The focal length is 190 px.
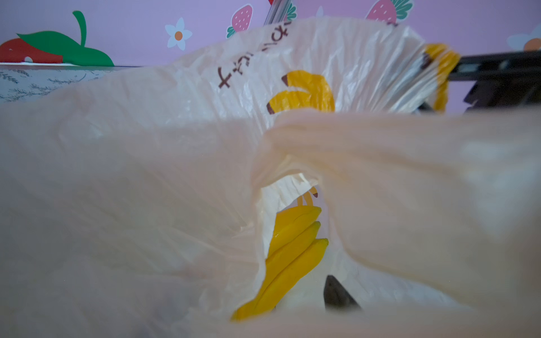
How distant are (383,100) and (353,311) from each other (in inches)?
4.12

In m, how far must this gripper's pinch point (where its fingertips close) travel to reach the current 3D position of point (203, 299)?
0.101

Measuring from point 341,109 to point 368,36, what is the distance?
39 mm

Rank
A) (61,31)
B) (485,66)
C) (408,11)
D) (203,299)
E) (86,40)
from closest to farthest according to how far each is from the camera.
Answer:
(485,66) < (203,299) < (61,31) < (86,40) < (408,11)

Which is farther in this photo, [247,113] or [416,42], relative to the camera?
[247,113]

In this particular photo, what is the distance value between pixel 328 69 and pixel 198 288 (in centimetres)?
19.5

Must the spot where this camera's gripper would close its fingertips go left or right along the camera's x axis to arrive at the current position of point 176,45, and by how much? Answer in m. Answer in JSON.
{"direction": "left", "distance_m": 0.201}

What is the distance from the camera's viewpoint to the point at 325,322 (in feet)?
0.527

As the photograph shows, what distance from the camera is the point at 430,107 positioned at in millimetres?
106

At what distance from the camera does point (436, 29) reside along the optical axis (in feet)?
1.211

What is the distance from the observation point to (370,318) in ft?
0.519

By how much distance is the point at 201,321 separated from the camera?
0.154m

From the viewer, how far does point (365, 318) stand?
6.6 cm

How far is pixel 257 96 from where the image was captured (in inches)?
5.38

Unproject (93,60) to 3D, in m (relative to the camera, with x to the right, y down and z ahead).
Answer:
(-0.321, -0.209, 0.360)

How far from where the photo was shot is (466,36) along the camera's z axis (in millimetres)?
349

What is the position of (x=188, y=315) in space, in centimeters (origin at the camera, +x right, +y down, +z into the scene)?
(-3.0, 5.3, 7.7)

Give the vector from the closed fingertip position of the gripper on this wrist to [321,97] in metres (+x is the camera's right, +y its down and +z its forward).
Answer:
(0.039, -0.100, 0.029)

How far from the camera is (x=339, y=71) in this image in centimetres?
11.7

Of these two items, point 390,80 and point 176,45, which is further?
point 176,45

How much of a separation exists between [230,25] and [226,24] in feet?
0.042

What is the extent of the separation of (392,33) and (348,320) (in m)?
0.133

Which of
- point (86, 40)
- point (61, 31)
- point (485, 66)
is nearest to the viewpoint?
point (485, 66)

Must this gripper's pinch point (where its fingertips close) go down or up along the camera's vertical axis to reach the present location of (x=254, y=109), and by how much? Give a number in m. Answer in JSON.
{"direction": "up", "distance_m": 0.098}

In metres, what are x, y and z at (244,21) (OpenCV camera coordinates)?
(-0.049, -0.398, 0.515)

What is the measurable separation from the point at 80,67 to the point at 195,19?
246mm

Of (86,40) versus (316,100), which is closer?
(316,100)
